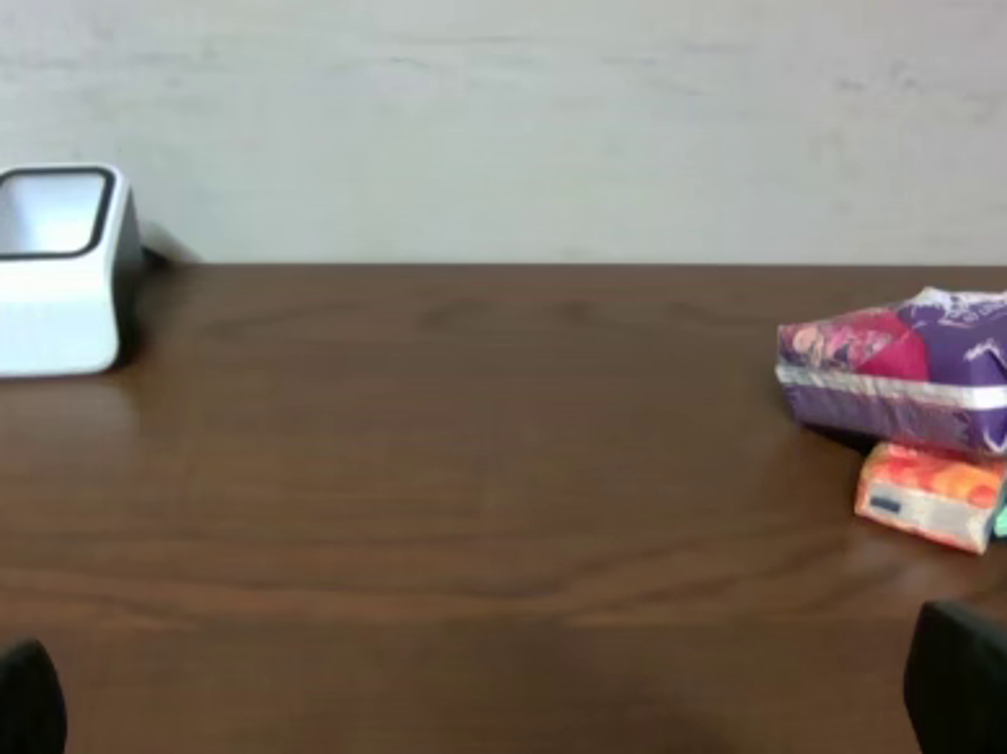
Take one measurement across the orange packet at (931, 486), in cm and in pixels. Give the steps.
True size ≈ 3.8 cm
Edge pixels: (918, 534), (942, 450)
Apparent size = √((942 − 918)² + (534 − 450)²) = 87 px
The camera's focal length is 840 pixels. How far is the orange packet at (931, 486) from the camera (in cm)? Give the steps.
Distance = focal length × true size / apparent size = 840 × 3.8 / 87 = 36.7 cm
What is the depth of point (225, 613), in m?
0.327
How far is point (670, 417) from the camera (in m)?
0.450
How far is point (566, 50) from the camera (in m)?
0.537
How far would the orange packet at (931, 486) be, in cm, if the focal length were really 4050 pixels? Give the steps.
Distance = focal length × true size / apparent size = 4050 × 3.8 / 87 = 176.9 cm
